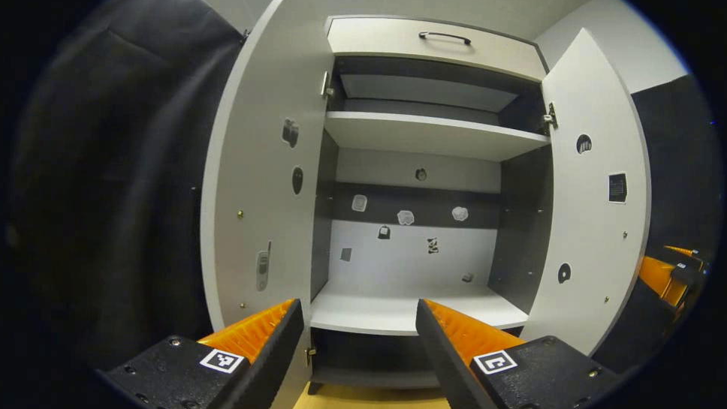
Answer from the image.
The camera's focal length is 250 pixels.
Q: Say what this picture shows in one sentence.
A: It is a wide-angle view, past two gripper fingers, of a light-coloured cabinet with its doors open and small patches stuck around its inside.
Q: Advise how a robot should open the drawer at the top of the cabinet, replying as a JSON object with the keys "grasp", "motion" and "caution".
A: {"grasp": "close the fingers around the middle of the bar handle", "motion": "pull straight outward, slowly and level", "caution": "keep the arm clear of the open doors on either side"}
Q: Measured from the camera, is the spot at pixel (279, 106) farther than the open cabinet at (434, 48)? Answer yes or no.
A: No.
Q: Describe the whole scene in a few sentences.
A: A pale cabinet stands with both doors wide open, showing dark side panels, light shelves and a closed drawer at the top. Small grey and black sticker-like patches are scattered over the back panel and the inner faces of the doors. Two orange and black gripper fingers with square printed markers reach in from the bottom, and dark sheeting hangs on the left.
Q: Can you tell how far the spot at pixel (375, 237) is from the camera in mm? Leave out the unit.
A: 647
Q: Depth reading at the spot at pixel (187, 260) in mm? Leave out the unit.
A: 538
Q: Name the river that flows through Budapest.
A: The Danube flows through Budapest.
